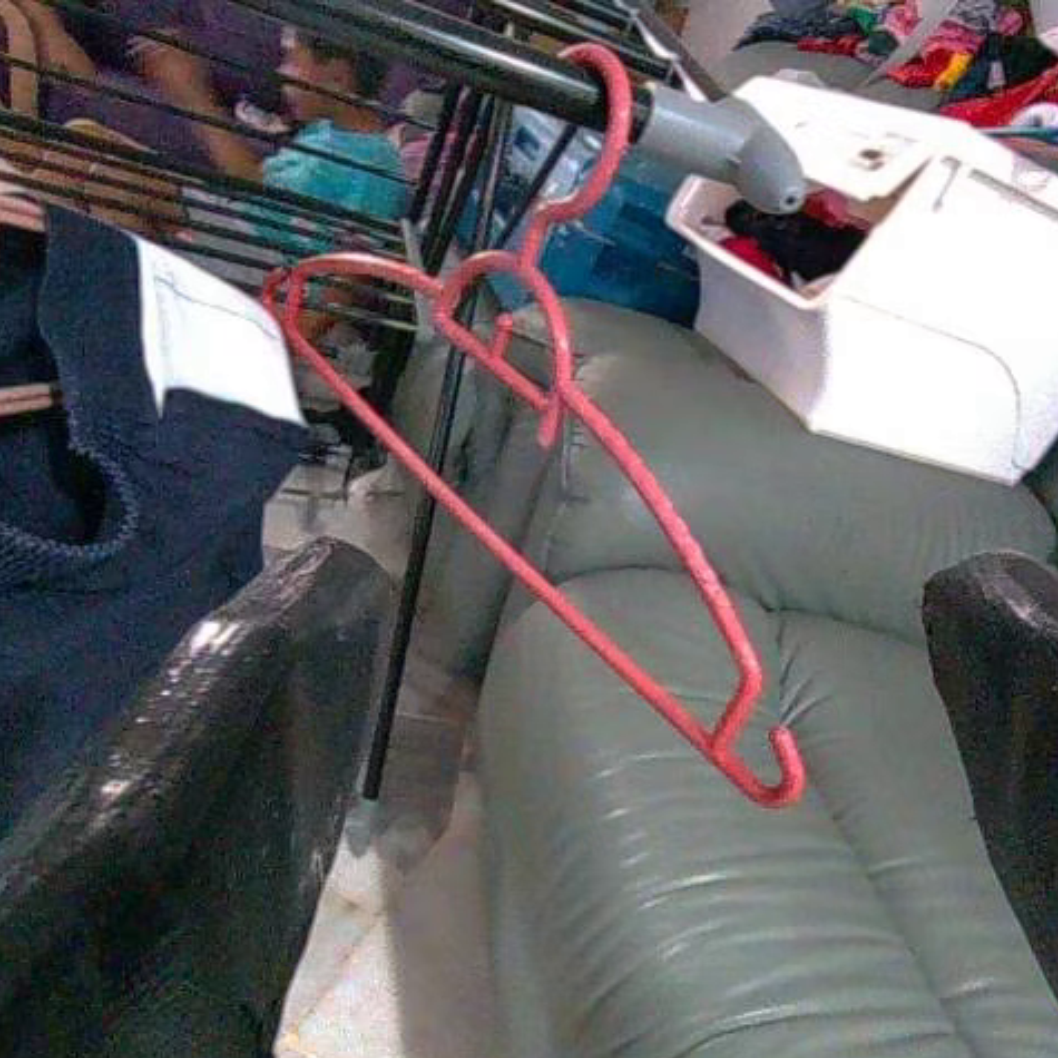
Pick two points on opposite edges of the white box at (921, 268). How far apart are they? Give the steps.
Physical span ≈ 29.0 cm
Edges: (833, 437), (989, 139)
Span in pixels = √((989 − 833)² + (437 − 139)²) = 336 px
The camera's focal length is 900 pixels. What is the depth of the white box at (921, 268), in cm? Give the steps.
Depth = focal length × physical span ÷ span in pixels = 900 × 29.0 ÷ 336 = 77.7 cm
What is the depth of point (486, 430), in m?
1.016
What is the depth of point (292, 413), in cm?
40.8
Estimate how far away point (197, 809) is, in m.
0.062
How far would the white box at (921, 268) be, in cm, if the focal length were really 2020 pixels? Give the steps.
Depth = focal length × physical span ÷ span in pixels = 2020 × 29.0 ÷ 336 = 174.3 cm
